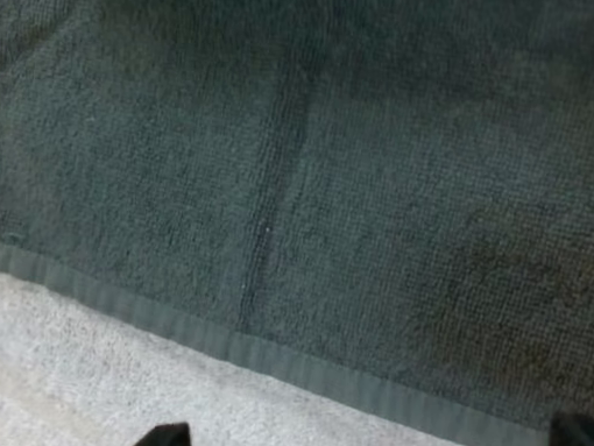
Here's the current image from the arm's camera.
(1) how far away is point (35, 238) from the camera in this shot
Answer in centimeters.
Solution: 32.5 cm
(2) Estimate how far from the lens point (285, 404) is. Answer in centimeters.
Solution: 28.8 cm
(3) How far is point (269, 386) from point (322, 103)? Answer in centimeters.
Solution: 11.6 cm
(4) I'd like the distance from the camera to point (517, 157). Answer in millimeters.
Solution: 246 mm
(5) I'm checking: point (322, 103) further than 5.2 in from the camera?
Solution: yes
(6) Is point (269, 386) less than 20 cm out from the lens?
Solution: no
